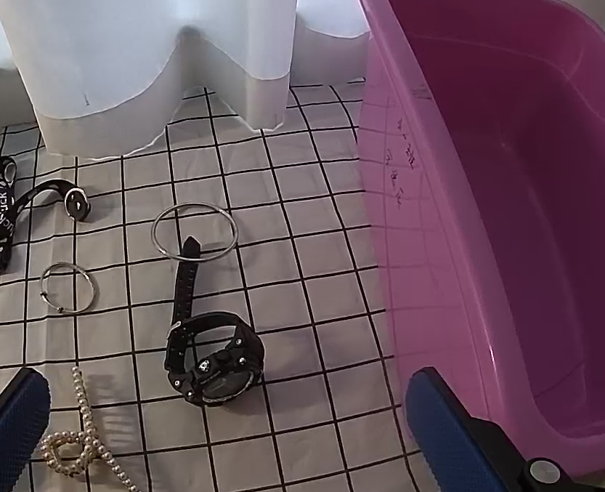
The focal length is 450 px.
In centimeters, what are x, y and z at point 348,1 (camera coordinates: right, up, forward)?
(5.2, 23.4, 38.7)

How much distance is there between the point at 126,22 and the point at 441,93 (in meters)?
0.29

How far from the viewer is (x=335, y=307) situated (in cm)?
35.7

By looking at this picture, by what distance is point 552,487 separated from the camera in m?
0.07

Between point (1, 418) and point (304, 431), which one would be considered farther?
point (304, 431)

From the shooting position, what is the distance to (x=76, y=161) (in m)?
0.39

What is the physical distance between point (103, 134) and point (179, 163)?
78 millimetres

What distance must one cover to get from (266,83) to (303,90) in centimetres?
10.3

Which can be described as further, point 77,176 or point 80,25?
point 77,176

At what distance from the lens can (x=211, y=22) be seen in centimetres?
37.4

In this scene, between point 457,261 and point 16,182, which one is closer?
point 457,261

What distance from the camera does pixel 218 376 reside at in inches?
10.60

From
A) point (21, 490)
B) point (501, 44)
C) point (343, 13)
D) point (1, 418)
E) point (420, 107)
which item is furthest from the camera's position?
point (343, 13)

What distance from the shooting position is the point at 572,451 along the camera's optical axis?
134mm

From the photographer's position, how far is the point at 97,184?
0.39m

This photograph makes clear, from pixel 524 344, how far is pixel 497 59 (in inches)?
10.23

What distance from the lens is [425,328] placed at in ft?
0.81

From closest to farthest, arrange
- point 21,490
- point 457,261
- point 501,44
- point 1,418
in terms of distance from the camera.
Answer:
point 1,418, point 457,261, point 21,490, point 501,44

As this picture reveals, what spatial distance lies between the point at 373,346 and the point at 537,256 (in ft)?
0.66

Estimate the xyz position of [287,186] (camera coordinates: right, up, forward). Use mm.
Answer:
(-13, 54, 408)

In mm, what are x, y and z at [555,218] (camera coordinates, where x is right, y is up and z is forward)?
(265, 30, 411)

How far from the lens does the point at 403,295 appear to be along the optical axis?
0.30m

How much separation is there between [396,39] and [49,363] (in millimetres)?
335
